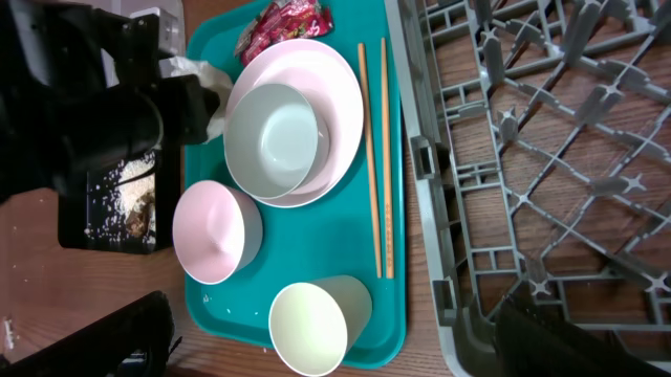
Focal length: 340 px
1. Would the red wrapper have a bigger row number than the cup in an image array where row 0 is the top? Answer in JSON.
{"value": "no"}
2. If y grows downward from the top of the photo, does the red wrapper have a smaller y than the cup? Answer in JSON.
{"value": "yes"}
